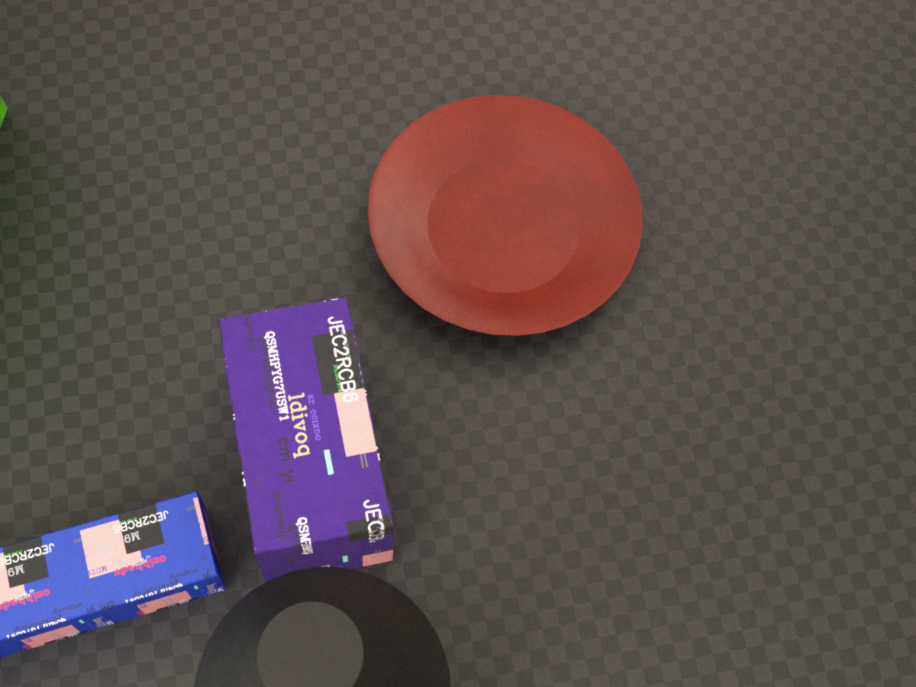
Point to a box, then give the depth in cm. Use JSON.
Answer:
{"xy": [306, 439], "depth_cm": 62.4}

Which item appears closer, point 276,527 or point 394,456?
point 276,527

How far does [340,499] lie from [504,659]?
0.13 meters

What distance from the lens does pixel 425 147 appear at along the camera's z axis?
2.508 ft

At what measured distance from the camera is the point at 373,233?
73.0cm

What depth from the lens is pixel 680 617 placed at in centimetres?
67.0

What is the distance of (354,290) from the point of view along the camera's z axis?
2.424ft

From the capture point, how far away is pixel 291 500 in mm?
611

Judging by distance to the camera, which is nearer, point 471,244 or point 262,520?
point 262,520

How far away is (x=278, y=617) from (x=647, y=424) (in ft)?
1.31

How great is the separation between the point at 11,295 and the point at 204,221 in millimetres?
121

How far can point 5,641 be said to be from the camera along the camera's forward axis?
61.6 cm

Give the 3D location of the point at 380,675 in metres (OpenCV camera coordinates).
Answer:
(-0.024, 0.102, 0.378)

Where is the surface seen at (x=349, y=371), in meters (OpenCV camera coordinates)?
(-0.056, 0.015, 0.640)

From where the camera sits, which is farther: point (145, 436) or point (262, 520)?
point (145, 436)

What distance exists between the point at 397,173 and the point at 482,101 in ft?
0.24

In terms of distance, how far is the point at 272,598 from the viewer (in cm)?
41.0

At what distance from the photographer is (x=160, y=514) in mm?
640
